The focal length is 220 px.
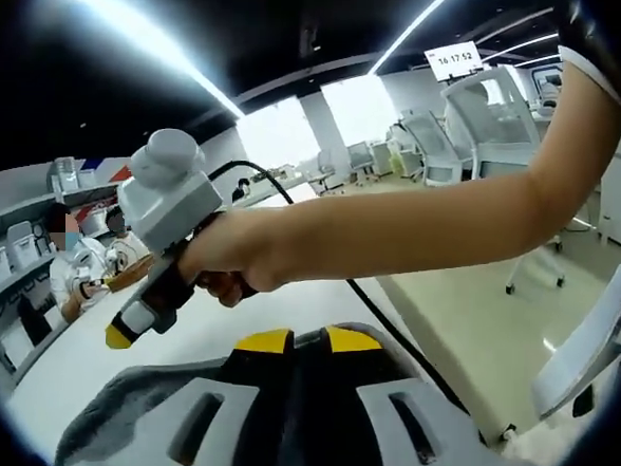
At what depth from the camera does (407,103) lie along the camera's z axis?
185.64 inches

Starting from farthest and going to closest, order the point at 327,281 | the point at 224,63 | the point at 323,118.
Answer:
the point at 323,118 > the point at 224,63 > the point at 327,281

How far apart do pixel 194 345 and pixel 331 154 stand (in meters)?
5.208

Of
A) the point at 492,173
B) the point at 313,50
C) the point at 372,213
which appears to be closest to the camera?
the point at 372,213

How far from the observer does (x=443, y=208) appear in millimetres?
114

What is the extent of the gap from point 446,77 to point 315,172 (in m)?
3.686

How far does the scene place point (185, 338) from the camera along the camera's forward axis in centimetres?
20.9

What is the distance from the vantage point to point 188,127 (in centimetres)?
401.1

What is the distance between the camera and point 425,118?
3.477 ft

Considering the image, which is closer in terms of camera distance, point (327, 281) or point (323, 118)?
point (327, 281)

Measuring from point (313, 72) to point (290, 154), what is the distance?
2.082m

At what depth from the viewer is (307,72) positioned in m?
4.104

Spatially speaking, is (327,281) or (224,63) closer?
(327,281)

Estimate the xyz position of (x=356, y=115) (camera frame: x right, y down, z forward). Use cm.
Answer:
(112.9, -282.8, 480.4)

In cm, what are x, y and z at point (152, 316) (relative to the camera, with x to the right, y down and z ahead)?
(-10.8, 5.8, 11.8)

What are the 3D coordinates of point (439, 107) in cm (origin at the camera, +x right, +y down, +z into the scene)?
(360.1, -343.9, 468.3)

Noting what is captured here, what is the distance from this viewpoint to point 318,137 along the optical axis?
494.7cm

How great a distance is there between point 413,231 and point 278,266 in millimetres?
81

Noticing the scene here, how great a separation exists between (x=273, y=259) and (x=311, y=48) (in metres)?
4.635

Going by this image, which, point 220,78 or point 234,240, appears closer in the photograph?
point 234,240

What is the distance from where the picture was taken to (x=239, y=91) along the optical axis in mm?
3886

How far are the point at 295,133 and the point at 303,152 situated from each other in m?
0.517

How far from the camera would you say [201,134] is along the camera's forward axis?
4.680 meters
